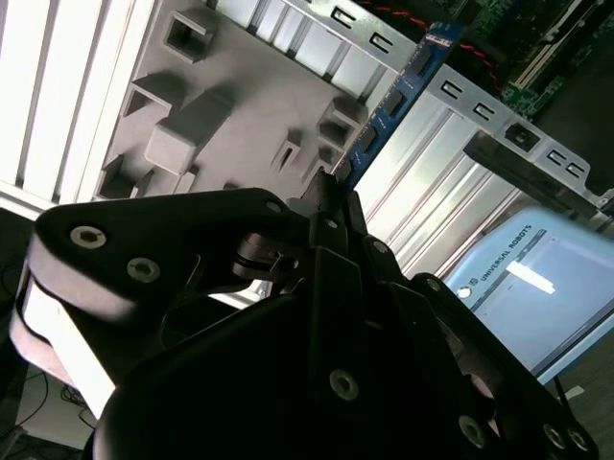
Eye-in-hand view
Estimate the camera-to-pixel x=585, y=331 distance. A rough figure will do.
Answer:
0.50 m
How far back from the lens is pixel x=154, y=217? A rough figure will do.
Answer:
0.09 m
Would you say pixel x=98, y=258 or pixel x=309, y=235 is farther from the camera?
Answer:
Pixel x=309, y=235
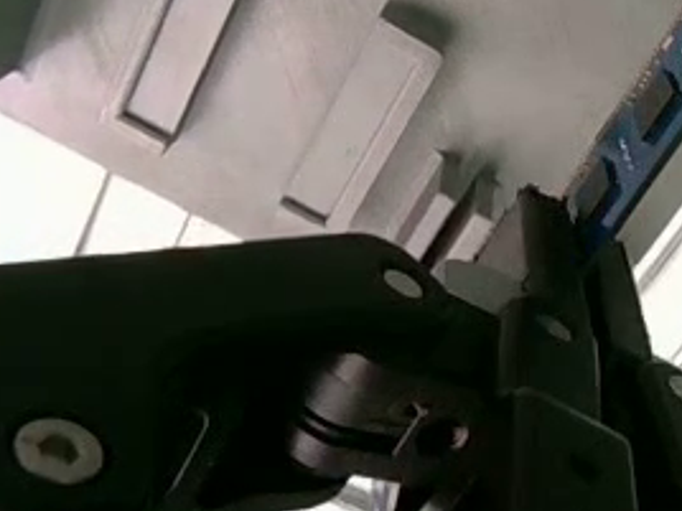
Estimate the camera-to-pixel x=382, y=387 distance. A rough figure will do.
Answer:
0.11 m
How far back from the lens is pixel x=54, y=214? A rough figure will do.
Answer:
0.29 m
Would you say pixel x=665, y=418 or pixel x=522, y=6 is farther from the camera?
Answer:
Pixel x=522, y=6
